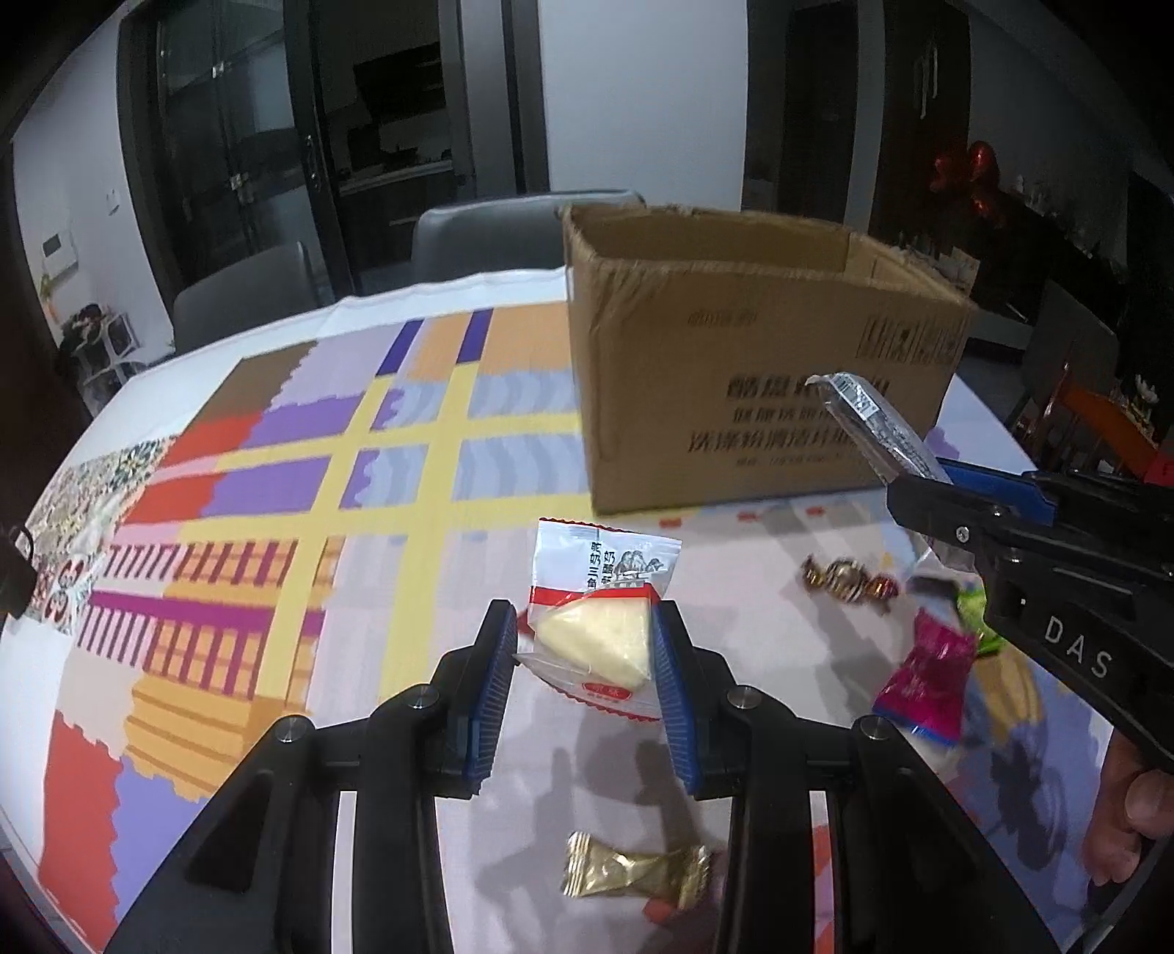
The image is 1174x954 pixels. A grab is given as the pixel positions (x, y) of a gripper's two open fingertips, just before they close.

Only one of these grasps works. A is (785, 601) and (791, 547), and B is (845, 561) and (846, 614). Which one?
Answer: B

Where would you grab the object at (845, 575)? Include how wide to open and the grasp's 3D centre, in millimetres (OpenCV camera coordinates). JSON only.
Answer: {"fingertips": [[788, 569], [899, 597]], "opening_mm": 75, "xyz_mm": [152, 49, 224]}

